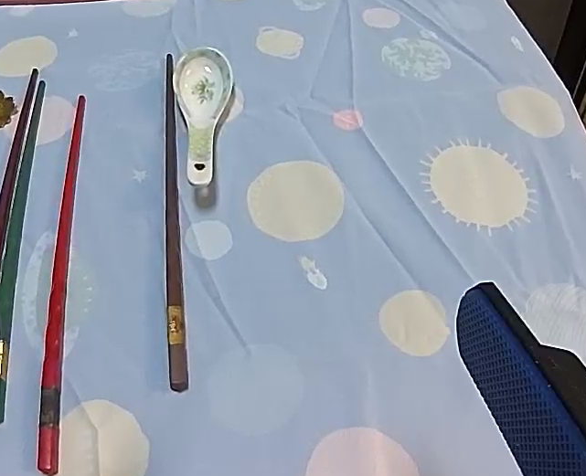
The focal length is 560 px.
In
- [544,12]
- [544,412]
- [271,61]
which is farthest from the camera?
[544,12]

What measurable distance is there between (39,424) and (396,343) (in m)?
0.16

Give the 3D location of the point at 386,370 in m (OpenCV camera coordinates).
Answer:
(0.042, 0.060, 0.246)

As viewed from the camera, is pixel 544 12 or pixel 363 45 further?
pixel 544 12

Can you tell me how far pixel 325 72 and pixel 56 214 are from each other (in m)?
0.20

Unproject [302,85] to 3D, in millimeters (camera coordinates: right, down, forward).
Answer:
(7, -99, 362)

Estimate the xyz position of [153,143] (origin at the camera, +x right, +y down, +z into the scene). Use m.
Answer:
(-0.083, -0.055, 0.325)

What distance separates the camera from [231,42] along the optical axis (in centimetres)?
39.0

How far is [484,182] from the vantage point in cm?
31.7

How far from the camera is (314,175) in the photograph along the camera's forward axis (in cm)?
31.4

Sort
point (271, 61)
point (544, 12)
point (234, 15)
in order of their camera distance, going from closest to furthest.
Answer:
1. point (271, 61)
2. point (234, 15)
3. point (544, 12)

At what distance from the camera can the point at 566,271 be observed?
28.0 centimetres

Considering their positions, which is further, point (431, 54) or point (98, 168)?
point (431, 54)

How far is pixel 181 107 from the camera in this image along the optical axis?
338mm

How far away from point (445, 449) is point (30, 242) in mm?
225

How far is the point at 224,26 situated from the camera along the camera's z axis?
403mm

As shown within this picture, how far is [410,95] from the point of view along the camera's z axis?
1.182 ft

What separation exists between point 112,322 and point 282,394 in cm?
8.5

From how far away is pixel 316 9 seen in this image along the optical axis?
1.387ft

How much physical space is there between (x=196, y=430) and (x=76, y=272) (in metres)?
0.10

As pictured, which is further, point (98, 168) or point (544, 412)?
point (98, 168)

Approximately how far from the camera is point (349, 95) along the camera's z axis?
35.8 cm

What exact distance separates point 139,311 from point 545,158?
25.4cm
